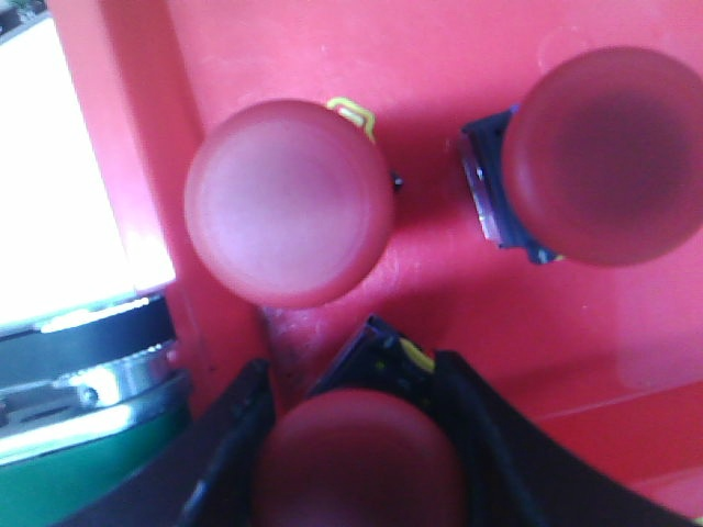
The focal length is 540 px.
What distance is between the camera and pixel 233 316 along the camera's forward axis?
0.16 metres

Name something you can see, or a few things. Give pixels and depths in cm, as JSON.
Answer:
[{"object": "red button", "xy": [361, 459], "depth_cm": 9.5}, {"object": "red tray", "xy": [615, 318], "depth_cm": 17.0}, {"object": "green belt", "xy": [66, 478], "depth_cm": 11.0}]

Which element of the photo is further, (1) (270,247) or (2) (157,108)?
(2) (157,108)

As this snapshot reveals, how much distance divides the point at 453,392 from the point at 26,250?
0.16 meters

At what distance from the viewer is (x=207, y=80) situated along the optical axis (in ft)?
0.56

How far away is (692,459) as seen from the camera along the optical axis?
148 mm

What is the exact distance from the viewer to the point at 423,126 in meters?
0.17

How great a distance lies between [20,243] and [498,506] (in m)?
0.18

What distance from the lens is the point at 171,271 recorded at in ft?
0.48

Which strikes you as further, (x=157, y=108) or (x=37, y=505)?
(x=157, y=108)

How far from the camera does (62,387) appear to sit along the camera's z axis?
0.11m

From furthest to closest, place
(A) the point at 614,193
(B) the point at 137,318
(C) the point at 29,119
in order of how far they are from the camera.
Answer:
(C) the point at 29,119
(B) the point at 137,318
(A) the point at 614,193

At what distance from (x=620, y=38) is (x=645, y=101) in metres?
0.09

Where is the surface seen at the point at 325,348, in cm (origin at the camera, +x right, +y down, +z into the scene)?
(-0.7, 3.2, 17.5)

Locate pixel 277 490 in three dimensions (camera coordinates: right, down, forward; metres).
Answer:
(-0.012, 0.042, 0.095)

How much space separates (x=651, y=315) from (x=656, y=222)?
9.1 cm

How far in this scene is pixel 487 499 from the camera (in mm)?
78

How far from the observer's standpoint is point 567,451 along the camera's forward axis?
0.08 meters
